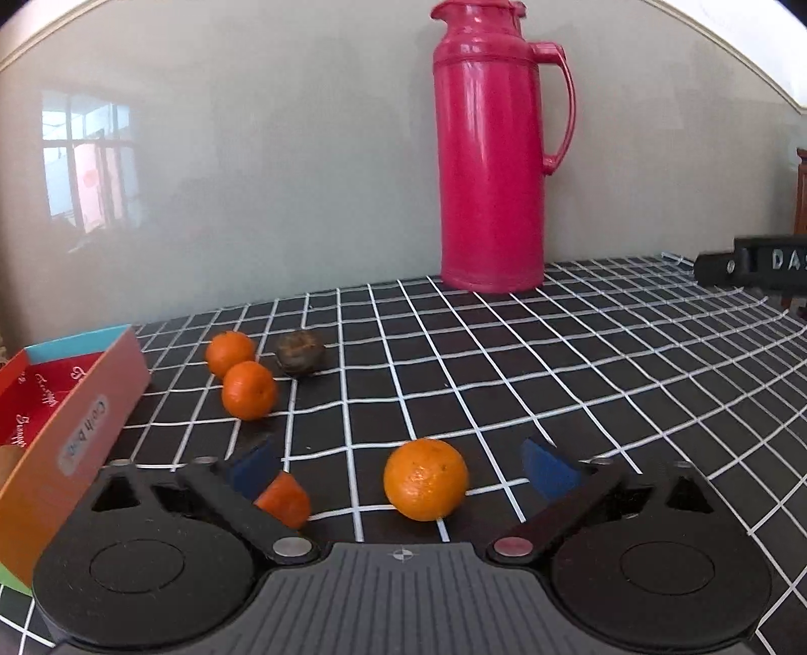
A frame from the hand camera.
Q: Can you tell me whether the largest mandarin or the black tablecloth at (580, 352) is closer to the camera?
A: largest mandarin
Q: How far is the red-lined box from where the picture was taken, in inches? Digits only.
A: 7.8
Q: Edge to edge, how wide is the dark brown fruit, in inches? Digits only.
A: 1.6
